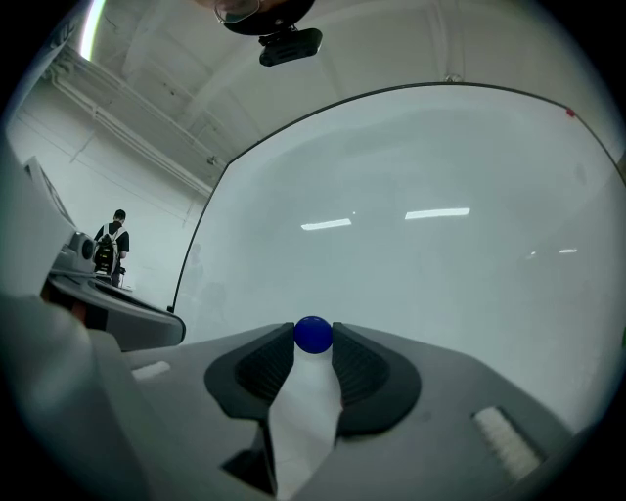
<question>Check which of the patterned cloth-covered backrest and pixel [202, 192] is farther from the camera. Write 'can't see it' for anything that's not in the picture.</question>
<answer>can't see it</answer>
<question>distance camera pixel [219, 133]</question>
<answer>2.105 m</answer>
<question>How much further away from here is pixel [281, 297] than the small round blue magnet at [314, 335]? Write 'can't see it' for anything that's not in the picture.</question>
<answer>0.057 m</answer>
